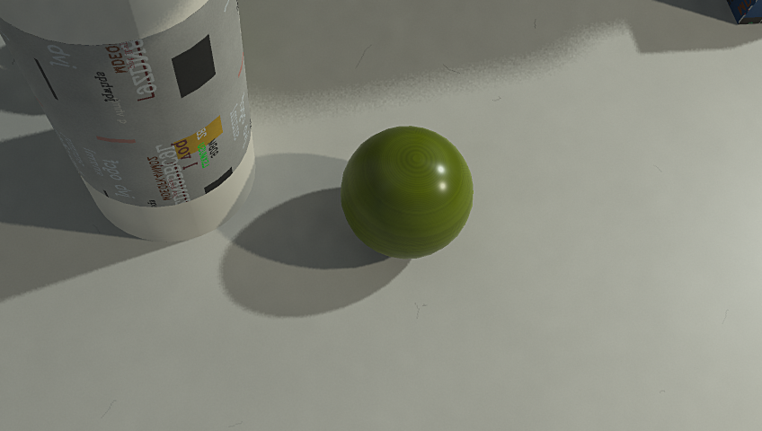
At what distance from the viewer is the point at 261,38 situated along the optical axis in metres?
0.430

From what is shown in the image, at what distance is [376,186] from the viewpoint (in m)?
0.324

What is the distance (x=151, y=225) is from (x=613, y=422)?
248 mm

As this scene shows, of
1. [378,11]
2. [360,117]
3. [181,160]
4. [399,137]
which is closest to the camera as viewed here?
[181,160]

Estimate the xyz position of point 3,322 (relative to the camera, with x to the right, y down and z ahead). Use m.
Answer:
(-0.182, 0.052, 0.337)

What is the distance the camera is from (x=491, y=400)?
0.345m

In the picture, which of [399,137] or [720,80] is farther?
[720,80]

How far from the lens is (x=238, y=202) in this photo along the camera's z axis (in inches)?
14.58

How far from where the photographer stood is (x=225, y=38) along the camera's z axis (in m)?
0.265

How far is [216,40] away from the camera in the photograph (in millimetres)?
259

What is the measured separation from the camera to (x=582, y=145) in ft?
1.375

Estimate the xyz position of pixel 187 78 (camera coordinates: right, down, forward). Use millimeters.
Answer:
(-71, -51, 259)

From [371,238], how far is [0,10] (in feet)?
0.590

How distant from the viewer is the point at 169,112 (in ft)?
0.882

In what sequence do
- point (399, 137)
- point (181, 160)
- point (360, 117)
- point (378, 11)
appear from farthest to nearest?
1. point (378, 11)
2. point (360, 117)
3. point (399, 137)
4. point (181, 160)

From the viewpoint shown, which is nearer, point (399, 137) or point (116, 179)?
point (116, 179)

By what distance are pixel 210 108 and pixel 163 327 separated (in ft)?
0.397

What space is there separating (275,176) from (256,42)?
94 millimetres

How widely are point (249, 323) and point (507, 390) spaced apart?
132 mm

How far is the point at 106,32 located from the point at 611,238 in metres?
0.284

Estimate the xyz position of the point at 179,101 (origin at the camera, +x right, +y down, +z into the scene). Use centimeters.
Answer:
(-7.7, -4.3, 26.6)

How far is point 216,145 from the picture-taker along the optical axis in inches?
12.17

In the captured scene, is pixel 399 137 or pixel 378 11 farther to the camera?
pixel 378 11
